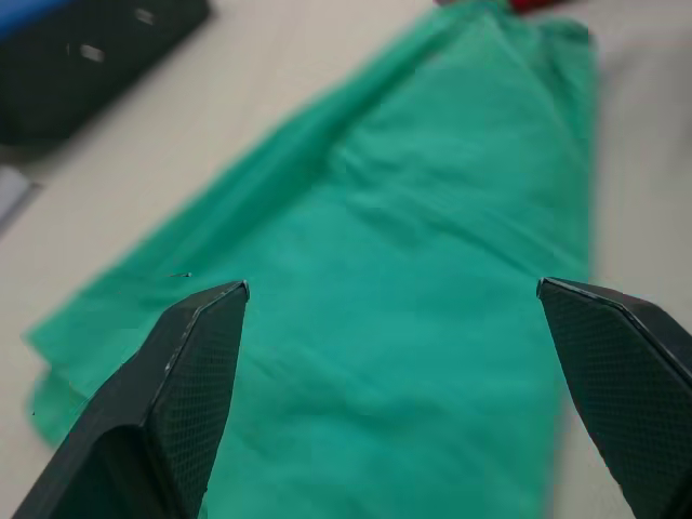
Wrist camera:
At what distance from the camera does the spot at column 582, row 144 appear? 22.5 cm
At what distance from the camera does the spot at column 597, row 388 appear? 7.9 cm
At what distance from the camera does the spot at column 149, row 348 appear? 6.7 cm
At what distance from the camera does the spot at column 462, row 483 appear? 13.5 cm
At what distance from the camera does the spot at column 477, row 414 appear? 14.4 cm
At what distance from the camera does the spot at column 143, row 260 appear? 24.6 cm
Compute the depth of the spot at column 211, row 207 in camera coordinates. 25.5 cm
